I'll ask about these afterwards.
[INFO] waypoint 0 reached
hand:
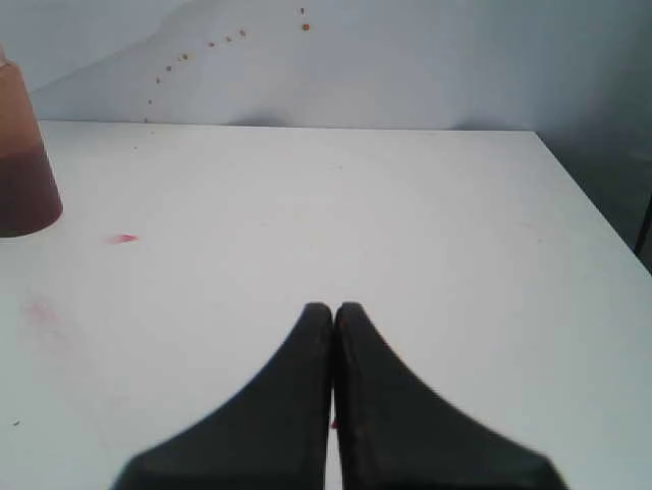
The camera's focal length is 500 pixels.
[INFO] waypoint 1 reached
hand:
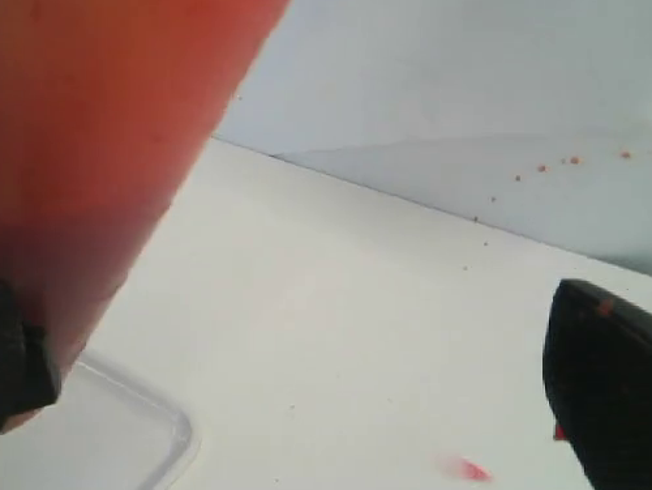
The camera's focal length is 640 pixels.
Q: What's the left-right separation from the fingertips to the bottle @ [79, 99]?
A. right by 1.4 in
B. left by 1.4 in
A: B
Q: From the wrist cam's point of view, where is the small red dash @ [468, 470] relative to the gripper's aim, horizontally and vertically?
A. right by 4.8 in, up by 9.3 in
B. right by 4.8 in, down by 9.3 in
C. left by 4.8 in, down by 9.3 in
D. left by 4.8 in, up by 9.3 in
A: B
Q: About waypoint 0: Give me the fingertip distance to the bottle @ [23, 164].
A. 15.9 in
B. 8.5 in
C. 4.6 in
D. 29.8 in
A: A
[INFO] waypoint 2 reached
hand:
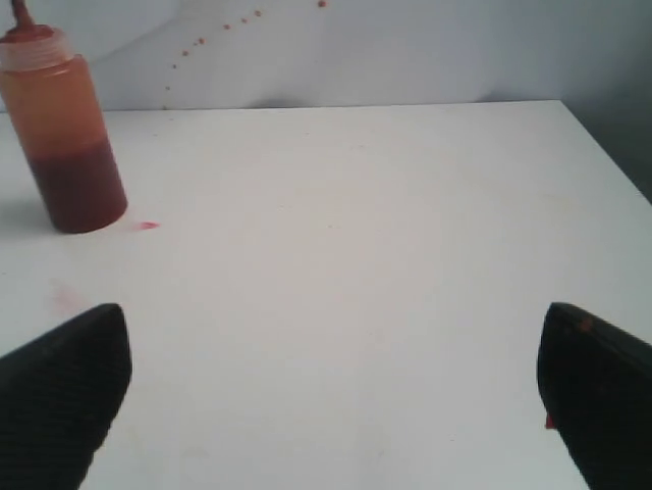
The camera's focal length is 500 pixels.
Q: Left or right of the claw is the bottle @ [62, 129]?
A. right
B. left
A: B
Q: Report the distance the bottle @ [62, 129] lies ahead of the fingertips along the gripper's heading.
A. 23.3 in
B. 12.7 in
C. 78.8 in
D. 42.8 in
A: B
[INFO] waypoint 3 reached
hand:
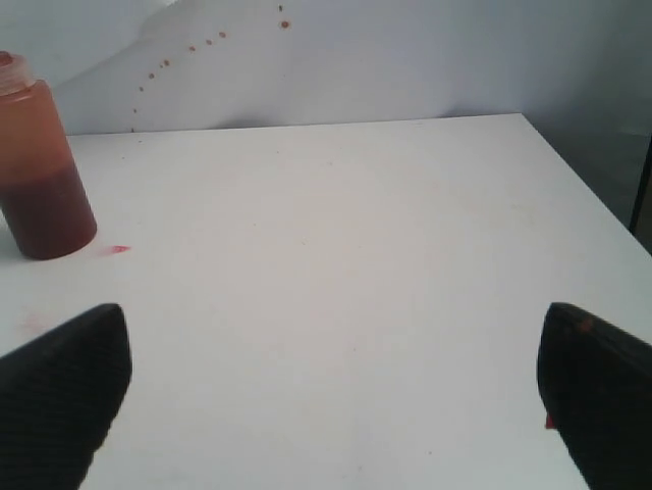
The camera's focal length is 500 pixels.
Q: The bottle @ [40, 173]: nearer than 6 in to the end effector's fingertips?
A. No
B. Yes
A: A
